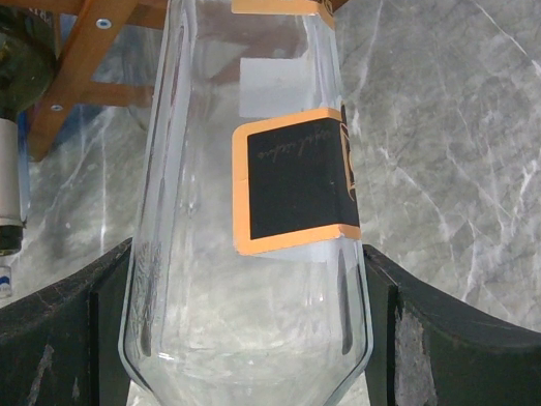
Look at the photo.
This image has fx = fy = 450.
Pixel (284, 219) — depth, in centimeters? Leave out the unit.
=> 12
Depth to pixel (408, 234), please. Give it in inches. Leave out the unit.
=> 13
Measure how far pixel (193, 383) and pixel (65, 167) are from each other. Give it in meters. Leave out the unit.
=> 0.34
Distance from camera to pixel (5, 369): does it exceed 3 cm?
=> yes
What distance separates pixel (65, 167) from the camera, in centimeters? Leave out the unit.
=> 40
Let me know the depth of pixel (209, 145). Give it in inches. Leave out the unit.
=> 5
